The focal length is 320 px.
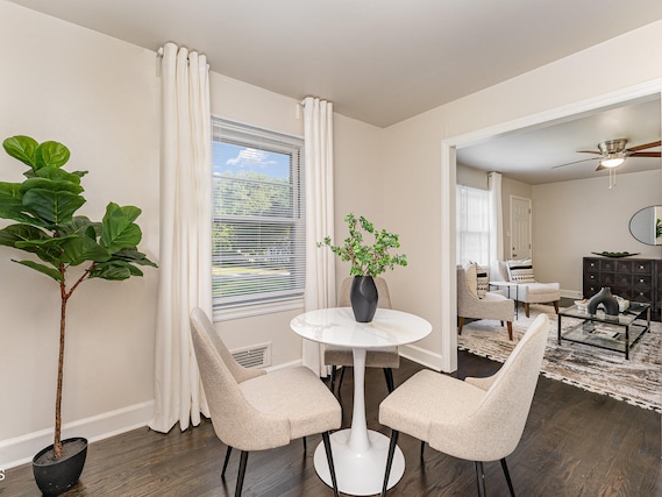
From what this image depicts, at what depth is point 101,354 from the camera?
207 centimetres

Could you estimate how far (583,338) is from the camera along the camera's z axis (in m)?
3.71

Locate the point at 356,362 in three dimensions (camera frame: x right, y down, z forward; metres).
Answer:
(0.14, 0.64, 1.80)

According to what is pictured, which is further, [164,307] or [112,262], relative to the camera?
[164,307]

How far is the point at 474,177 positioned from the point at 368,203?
3164 mm

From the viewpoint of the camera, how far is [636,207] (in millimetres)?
5959

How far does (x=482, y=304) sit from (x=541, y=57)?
2802 millimetres

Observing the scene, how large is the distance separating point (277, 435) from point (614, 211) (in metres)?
7.74

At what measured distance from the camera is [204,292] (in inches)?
91.6

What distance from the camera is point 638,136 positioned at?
13.1 ft

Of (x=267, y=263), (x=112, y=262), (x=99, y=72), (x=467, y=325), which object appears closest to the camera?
(x=112, y=262)

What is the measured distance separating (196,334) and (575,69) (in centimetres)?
285

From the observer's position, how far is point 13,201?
4.59ft

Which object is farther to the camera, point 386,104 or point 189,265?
point 386,104

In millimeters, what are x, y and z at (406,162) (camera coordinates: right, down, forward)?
(805, -914, 3407)

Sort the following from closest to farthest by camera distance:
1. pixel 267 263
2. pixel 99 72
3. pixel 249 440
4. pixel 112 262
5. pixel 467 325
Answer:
pixel 249 440
pixel 112 262
pixel 99 72
pixel 267 263
pixel 467 325

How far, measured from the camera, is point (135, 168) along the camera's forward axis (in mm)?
2187

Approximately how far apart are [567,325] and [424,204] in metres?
3.20

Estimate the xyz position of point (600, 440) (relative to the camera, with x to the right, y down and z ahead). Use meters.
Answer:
(1.69, 1.20, 1.98)

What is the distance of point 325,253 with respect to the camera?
2987 millimetres

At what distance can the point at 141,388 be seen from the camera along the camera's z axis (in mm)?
2217

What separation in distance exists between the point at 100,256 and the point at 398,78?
92.4 inches

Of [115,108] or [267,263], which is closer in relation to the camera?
[115,108]
